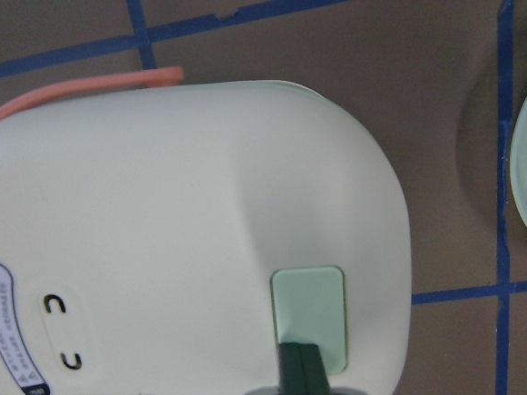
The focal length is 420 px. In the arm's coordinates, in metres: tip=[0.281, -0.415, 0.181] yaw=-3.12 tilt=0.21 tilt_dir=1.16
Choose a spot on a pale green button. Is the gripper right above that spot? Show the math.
Pale green button: pixel (309, 304)
Spot straight below the gripper: (298, 372)
Gap right in the picture ≈ 0.005 m
Gap up in the picture ≈ 0.030 m
Picture right, in the arm's axes = (cos(yaw), sin(yaw)) = (cos(-3.12), sin(-3.12)) = (-1.000, -0.022)
Picture up, in the arm's axes = (-sin(yaw), cos(yaw)) = (0.022, -1.000)
Move = gap right * picture right + gap up * picture up = 0.005 * (-1.000, -0.022) + 0.030 * (0.022, -1.000) = (-0.004, -0.030) m
New position = tip + move = (0.281, -0.415) + (-0.004, -0.030) = (0.277, -0.445) m
Length of the move = sqrt((-0.004)^2 + (-0.030)^2) = 0.030 m
Lined up (within 0.02 m)? 0.030 >= 0.02, so no
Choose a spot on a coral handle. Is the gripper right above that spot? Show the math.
Coral handle: pixel (84, 86)
Spot straight below the gripper: (298, 372)
Gap right in the picture ≈ -0.090 m
Gap up in the picture ≈ 0.106 m
Picture right, in the arm's axes = (cos(yaw), sin(yaw)) = (cos(-3.12), sin(-3.12)) = (-1.000, -0.022)
Picture up, in the arm's axes = (-sin(yaw), cos(yaw)) = (0.022, -1.000)
Move = gap right * picture right + gap up * picture up = -0.090 * (-1.000, -0.022) + 0.106 * (0.022, -1.000) = (0.092, -0.104) m
New position = tip + move = (0.281, -0.415) + (0.092, -0.104) = (0.373, -0.519) m
Length of the move = sqrt(0.092^2 + (-0.104)^2) = 0.139 m
Lined up (within 0.02 m)? 0.139 >= 0.02, so no
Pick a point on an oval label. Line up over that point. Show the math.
Oval label: pixel (6, 328)
Spot straight below the gripper: (298, 372)
Gap right in the picture ≈ -0.113 m
Gap up in the picture ≈ 0.016 m
Picture right, in the arm's axes = (cos(yaw), sin(yaw)) = (cos(-3.12), sin(-3.12)) = (-1.000, -0.022)
Picture up, in the arm's axes = (-sin(yaw), cos(yaw)) = (0.022, -1.000)
Move = gap right * picture right + gap up * picture up = -0.113 * (-1.000, -0.022) + 0.016 * (0.022, -1.000) = (0.113, -0.014) m
New position = tip + move = (0.281, -0.415) + (0.113, -0.014) = (0.394, -0.429) m
Length of the move = sqrt(0.113^2 + (-0.014)^2) = 0.114 m
Lined up before the move (within 0.02 m)? 0.114 >= 0.02, so no
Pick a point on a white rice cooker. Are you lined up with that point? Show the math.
White rice cooker: pixel (184, 246)
Spot straight below the gripper: (298, 372)
Gap right in the picture ≈ -0.039 m
Gap up in the picture ≈ 0.052 m
Picture right, in the arm's axes = (cos(yaw), sin(yaw)) = (cos(-3.12), sin(-3.12)) = (-1.000, -0.022)
Picture up, in the arm's axes = (-sin(yaw), cos(yaw)) = (0.022, -1.000)
Move = gap right * picture right + gap up * picture up = -0.039 * (-1.000, -0.022) + 0.052 * (0.022, -1.000) = (0.040, -0.051) m
New position = tip + move = (0.281, -0.415) + (0.040, -0.051) = (0.321, -0.466) m
Length of the move = sqrt(0.040^2 + (-0.051)^2) = 0.065 m
Lined up (within 0.02 m)? 0.065 >= 0.02, so no
